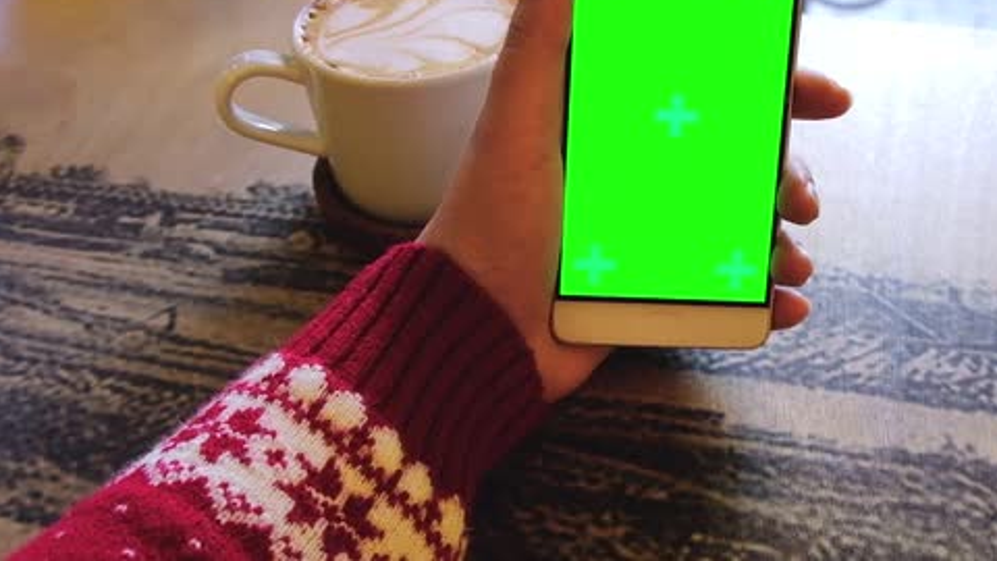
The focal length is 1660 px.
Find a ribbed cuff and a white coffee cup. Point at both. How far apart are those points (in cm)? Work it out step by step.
Ribbed cuff: pixel (430, 362), depth: about 52.3 cm
White coffee cup: pixel (385, 82), depth: about 55.8 cm
Gap across the image: about 9.3 cm
Depth gap = 55.8 - 52.3 = 3.5 cm
Straight-line distance = sqrt(gap across the image^2 + depth gap^2) = sqrt(9.3^2 + 3.5^2) = 9.9 cm
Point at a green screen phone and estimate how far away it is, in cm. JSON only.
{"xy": [678, 107], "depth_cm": 54.2}
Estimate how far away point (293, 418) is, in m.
0.49
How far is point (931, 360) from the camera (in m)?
0.55
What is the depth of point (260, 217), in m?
0.62
